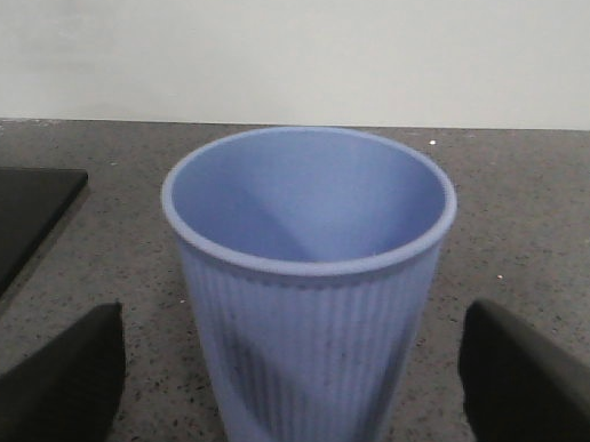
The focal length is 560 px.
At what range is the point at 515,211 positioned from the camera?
359mm

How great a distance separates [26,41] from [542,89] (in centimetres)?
41.2

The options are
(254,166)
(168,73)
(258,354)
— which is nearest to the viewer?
(258,354)

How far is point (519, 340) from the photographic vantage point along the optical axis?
9.3 centimetres

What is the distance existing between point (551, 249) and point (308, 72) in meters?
0.23

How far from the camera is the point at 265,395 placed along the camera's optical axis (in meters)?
0.16

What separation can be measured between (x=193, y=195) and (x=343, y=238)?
61 millimetres

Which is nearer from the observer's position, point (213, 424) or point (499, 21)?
point (213, 424)

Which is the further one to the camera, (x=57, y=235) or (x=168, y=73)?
(x=168, y=73)

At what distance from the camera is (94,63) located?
0.45 meters

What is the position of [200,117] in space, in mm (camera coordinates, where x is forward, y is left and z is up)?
(469, 80, 88)

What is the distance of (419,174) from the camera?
0.18 meters

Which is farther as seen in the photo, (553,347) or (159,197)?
(159,197)

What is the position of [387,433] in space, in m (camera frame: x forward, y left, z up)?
(0.217, -0.035, -0.080)

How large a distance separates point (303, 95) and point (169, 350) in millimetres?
266

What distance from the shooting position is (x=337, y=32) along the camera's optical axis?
42.8 cm

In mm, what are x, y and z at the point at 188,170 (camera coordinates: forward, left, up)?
(173, 33, 16)

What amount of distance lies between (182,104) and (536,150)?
286mm

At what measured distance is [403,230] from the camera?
18.2cm

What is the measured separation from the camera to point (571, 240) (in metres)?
0.33

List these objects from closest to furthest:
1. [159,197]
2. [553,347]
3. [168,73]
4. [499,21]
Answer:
[553,347]
[159,197]
[499,21]
[168,73]

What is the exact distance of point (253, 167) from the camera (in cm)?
19.6

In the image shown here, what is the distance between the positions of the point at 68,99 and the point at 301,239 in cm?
33.3
